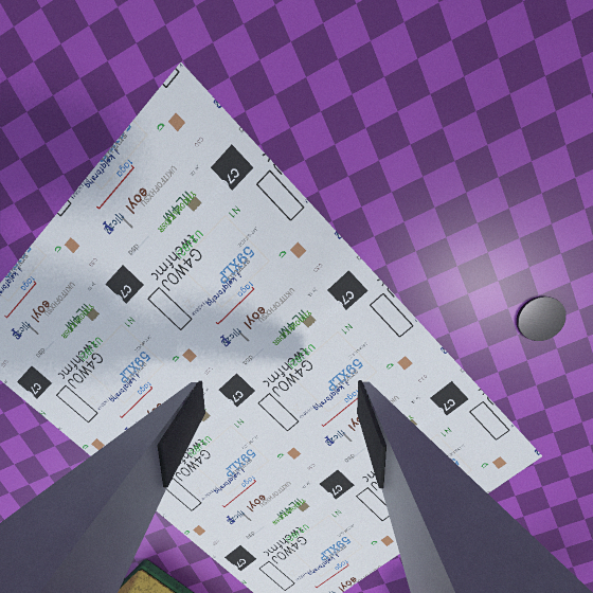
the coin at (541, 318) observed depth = 163 mm
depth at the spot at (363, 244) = 161 mm
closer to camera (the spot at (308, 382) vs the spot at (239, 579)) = the spot at (308, 382)
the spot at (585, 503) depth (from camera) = 187 mm
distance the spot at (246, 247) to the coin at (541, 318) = 165 mm
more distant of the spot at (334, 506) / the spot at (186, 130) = the spot at (334, 506)
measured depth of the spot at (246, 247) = 163 mm
